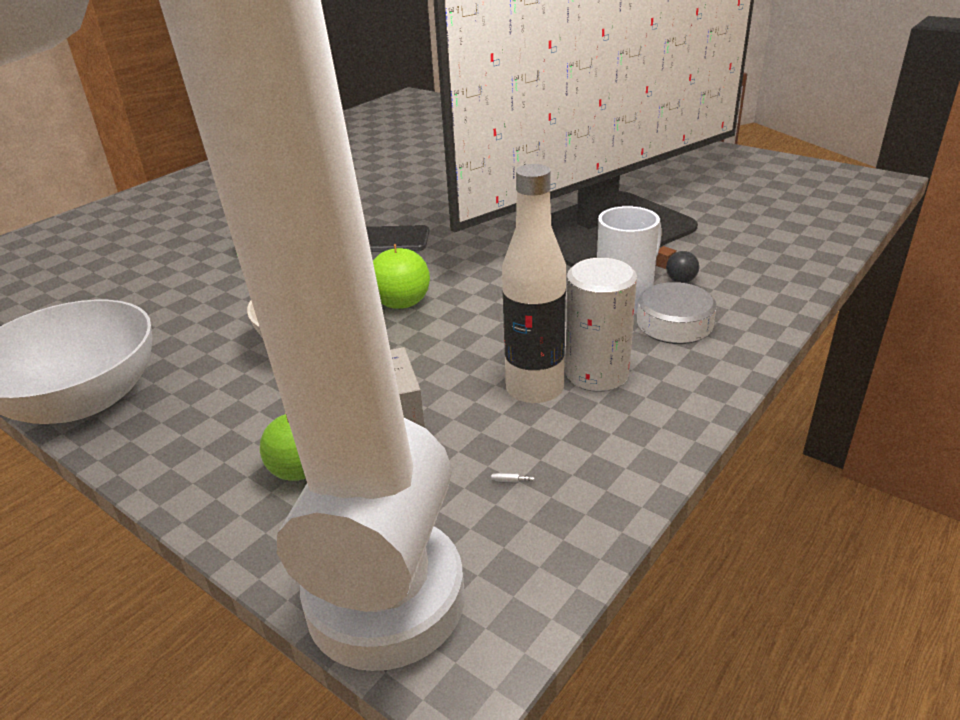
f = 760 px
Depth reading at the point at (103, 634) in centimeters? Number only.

163.9

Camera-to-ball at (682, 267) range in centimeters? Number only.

92.4

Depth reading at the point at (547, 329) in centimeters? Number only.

71.8

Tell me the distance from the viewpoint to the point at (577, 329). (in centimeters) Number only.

74.1

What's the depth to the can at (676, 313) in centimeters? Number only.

82.6

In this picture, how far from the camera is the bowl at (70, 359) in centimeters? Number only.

84.5

